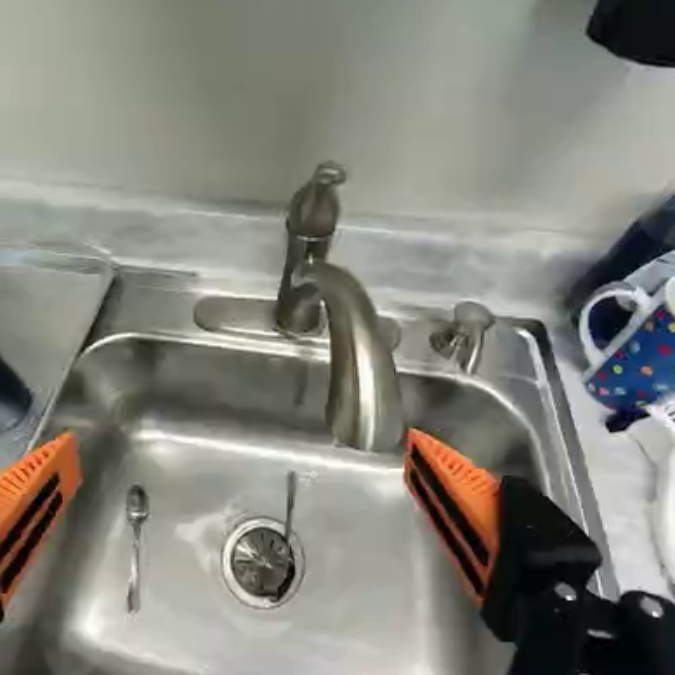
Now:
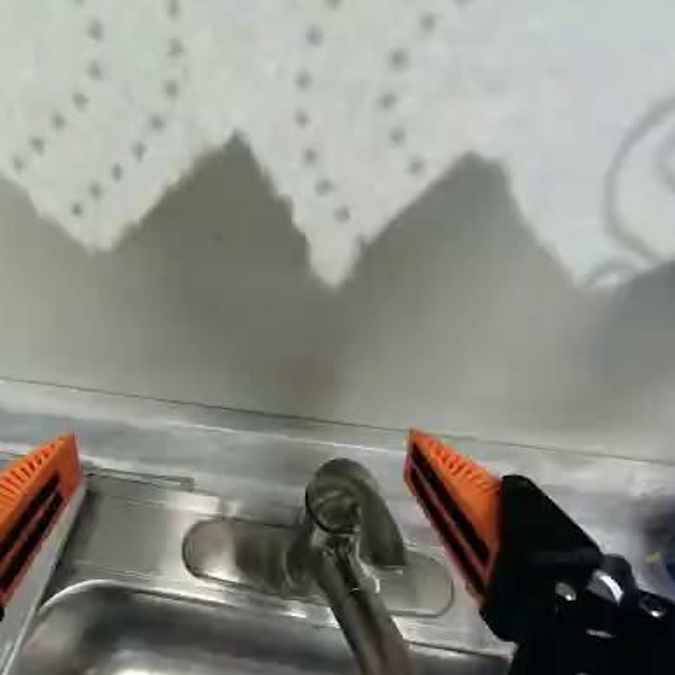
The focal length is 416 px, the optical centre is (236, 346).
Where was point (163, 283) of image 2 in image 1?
[177, 55]
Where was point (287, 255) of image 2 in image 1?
[271, 17]
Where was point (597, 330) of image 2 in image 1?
[503, 82]
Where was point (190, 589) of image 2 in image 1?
[201, 339]
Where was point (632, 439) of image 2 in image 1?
[544, 207]
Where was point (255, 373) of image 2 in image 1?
[249, 154]
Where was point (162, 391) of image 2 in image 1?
[174, 184]
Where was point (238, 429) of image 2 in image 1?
[235, 214]
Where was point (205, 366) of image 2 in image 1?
[209, 150]
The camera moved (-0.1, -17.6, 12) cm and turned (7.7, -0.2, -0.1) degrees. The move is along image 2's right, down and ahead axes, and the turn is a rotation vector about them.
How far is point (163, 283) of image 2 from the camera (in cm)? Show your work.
Match in image 1: (177, 55)
Lens distortion: small
With the camera's turn undone = (177, 55) rotated by (-7.7, 0.2, 0.1) degrees = (183, 132)
Parallax in y = 132 − 283 = -151 px
Pixels from centre = 132 − 346 = -214 px
Depth = (focal length × move down − pixels from centre × move ahead) / parallax = (416 × (-17.6) − (-214) × 12) / (-151) = (-7321.6 − (-2568)) / (-151) = -4753.6 / (-151) = 31.5 cm
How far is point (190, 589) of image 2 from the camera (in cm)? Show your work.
Match in image 1: (201, 339)
Lens distortion: small
With the camera's turn undone = (201, 339) rotated by (-7.7, 0.2, 0.1) degrees = (202, 395)
Parallax in y = 395 − 589 = -194 px
Pixels from centre = 395 − 346 = 49 px
Depth = (focal length × move down − pixels from centre × move ahead) / parallax = (416 × (-17.6) − 49 × 12) / (-194) = (-7321.6 − 588) / (-194) = -7909.6 / (-194) = 40.8 cm
